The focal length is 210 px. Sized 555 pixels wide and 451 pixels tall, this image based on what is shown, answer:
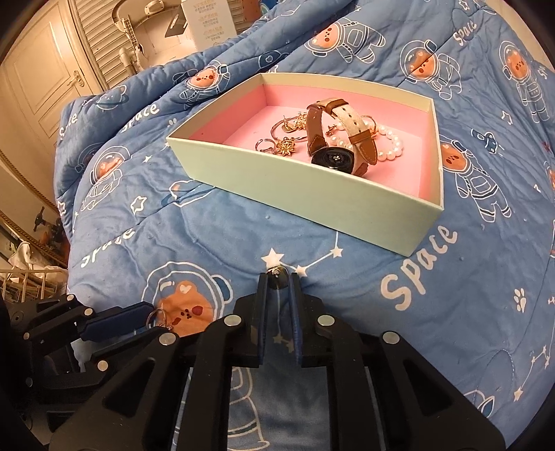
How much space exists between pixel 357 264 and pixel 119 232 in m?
0.203

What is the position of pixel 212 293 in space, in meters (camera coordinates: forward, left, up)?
(0.121, 0.039, -0.042)

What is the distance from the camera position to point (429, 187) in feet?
0.366

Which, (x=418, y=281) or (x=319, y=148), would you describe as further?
(x=319, y=148)

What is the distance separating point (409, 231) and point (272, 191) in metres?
0.086

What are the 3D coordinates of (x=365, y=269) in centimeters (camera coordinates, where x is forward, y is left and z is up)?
(11.5, -5.2, -2.7)

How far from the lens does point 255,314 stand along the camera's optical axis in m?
0.082

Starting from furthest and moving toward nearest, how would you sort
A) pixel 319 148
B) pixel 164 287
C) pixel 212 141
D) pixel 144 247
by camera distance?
pixel 212 141, pixel 319 148, pixel 144 247, pixel 164 287

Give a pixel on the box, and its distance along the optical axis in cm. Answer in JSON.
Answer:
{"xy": [312, 194], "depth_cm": 11.7}

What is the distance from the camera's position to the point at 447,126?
7.09 inches

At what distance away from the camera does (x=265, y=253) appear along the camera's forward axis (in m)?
0.133

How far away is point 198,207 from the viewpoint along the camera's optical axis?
164 mm

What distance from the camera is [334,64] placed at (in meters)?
0.235

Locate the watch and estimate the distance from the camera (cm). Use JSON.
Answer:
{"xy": [333, 138], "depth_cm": 18.6}

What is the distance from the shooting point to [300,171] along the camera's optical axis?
0.353 ft

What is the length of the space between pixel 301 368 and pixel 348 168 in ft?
0.441

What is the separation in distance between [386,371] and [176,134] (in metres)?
0.207

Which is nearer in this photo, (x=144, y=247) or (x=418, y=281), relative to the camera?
(x=418, y=281)

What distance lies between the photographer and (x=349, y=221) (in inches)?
4.67

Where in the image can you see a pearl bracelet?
(389, 143)
